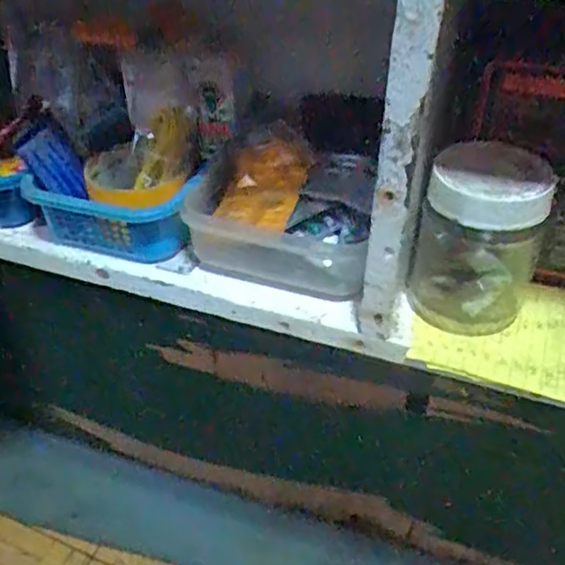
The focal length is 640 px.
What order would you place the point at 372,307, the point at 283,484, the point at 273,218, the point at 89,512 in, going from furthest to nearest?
the point at 89,512 → the point at 283,484 → the point at 273,218 → the point at 372,307

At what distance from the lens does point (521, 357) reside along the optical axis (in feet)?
1.31

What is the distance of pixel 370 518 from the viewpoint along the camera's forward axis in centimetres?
98.8

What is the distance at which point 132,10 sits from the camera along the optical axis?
0.41 metres

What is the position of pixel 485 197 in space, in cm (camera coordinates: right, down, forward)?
(11.1, -4.7, 35.4)

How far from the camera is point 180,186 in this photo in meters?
0.45

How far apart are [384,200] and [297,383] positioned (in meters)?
0.59

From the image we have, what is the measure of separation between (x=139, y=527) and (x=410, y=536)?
1.485ft

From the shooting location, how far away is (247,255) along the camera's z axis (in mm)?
440

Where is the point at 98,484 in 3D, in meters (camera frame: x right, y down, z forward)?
(-0.313, 0.345, 1.091)

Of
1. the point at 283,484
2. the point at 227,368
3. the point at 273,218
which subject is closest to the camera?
the point at 273,218

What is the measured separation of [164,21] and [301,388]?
59.2cm

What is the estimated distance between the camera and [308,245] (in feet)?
1.43

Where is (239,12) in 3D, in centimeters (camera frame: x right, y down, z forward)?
(-3.0, -18.7, 44.6)

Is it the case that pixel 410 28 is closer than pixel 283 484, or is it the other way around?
pixel 410 28

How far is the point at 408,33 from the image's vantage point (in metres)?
0.30

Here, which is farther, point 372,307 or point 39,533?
point 39,533

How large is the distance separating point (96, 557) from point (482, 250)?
864 millimetres

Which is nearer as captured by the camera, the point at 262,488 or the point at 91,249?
the point at 91,249

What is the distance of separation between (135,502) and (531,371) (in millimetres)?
857

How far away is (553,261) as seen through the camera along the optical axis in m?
0.43

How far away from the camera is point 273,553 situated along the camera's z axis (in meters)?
1.04

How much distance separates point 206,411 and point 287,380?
14.2 centimetres
